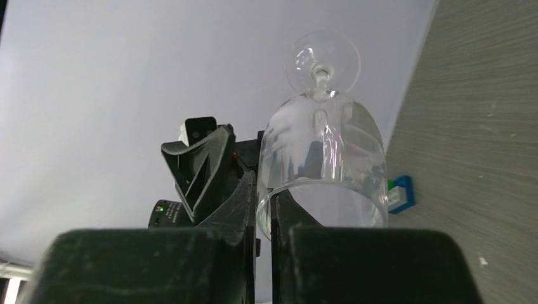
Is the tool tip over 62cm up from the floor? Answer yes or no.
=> no
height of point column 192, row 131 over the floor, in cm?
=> 43.7
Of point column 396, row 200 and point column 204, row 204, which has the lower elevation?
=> point column 396, row 200
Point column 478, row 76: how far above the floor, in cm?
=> 0.0
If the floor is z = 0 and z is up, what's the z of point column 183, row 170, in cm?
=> 42.5
